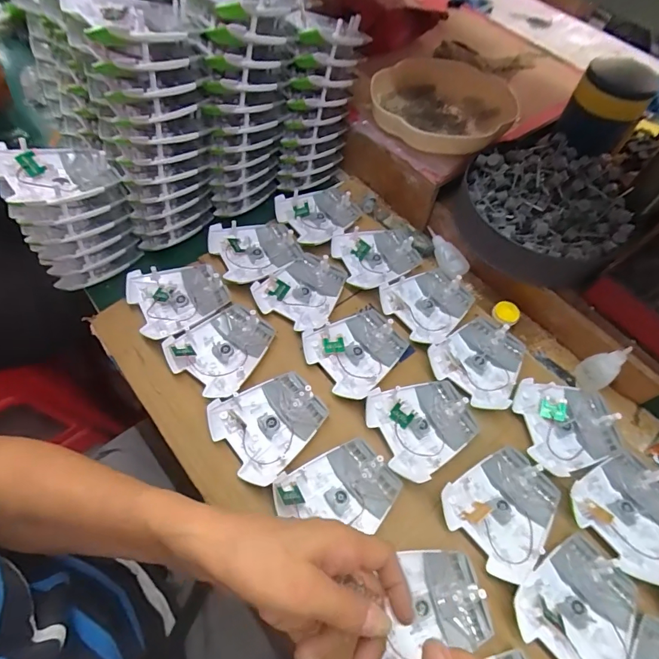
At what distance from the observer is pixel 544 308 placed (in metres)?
0.505

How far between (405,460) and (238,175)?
414 mm

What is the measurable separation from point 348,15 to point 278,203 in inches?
9.85

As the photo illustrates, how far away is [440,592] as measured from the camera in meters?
0.359

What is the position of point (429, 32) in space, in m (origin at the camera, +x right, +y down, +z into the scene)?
(0.180, -0.536, 0.726)

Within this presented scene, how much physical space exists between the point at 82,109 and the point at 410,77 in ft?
1.466

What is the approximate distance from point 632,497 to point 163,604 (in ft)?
1.615

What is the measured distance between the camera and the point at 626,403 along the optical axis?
0.471 metres

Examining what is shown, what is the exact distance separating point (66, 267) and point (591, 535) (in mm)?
630

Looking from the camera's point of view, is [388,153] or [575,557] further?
[388,153]

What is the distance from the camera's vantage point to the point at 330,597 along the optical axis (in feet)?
0.826

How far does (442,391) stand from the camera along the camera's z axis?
17.88 inches

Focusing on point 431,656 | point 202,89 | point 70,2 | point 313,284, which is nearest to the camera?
point 431,656

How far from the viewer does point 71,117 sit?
50.5 centimetres

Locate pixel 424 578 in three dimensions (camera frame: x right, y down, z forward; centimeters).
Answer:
(8.7, 22.7, 36.7)

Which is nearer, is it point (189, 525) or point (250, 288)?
point (189, 525)

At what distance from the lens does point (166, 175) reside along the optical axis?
47.4 centimetres

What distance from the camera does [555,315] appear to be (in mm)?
498

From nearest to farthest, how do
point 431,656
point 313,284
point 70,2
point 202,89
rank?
1. point 431,656
2. point 70,2
3. point 202,89
4. point 313,284

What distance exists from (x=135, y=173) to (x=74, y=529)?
1.189ft

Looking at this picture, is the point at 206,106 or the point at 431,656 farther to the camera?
the point at 206,106

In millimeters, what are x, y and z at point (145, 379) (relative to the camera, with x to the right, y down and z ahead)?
(-207, 56, 456)

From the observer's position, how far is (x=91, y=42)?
0.367 meters
